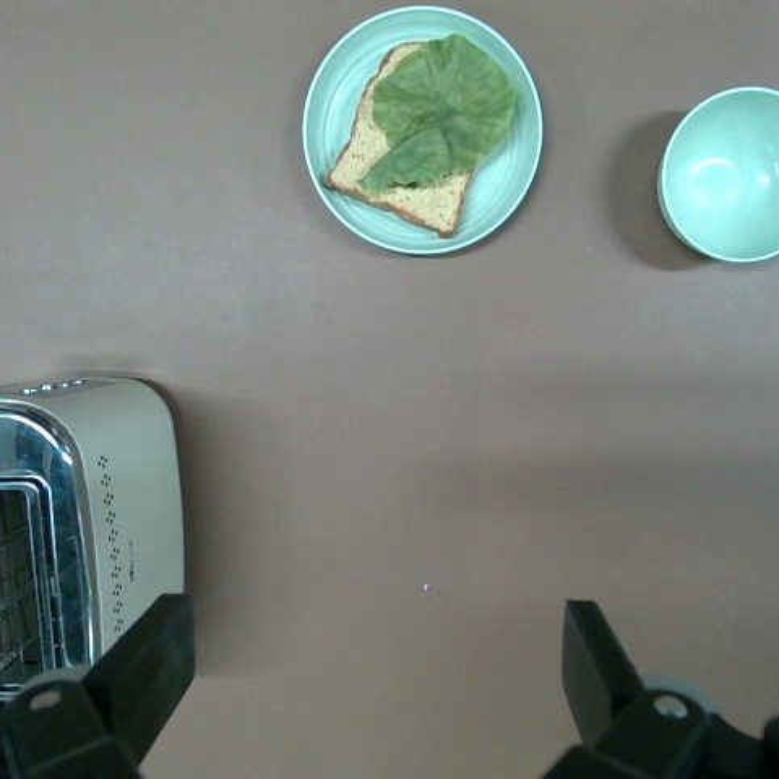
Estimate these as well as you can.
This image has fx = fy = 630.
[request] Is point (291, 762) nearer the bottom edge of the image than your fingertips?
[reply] Yes.
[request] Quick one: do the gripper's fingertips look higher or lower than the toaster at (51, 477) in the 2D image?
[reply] In the 2D image, the gripper's fingertips appear lower than the toaster at (51, 477).
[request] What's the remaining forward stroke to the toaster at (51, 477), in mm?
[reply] Around 230 mm forward.
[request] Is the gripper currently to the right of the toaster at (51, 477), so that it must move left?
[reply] yes
